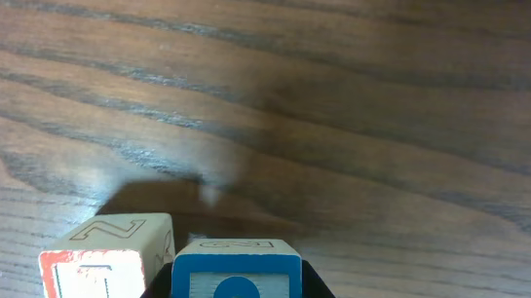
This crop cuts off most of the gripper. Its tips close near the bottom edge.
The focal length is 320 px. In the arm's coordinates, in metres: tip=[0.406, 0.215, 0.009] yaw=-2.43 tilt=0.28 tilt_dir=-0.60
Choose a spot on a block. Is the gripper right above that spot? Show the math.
Block: pixel (237, 289)
Spot straight below the gripper: (230, 287)
Offset right in the picture ~ 0.004 m
Offset up in the picture ~ 0.009 m
Picture right, in the arm's axes = (cos(yaw), sin(yaw)) = (cos(-2.43), sin(-2.43)) = (-0.757, -0.653)
Picture up, in the arm's axes = (-sin(yaw), cos(yaw)) = (0.653, -0.757)
Move = offset right * picture right + offset up * picture up = 0.004 * (-0.757, -0.653) + 0.009 * (0.653, -0.757) = (0.003, -0.009) m
Target = tip + move = (0.406, 0.215) + (0.003, -0.009) = (0.409, 0.206) m
Distance to move = sqrt(0.003**2 + (-0.009)**2) = 0.009 m
Lined up (within 0.02 m)? 0.009 < 0.02, so yes
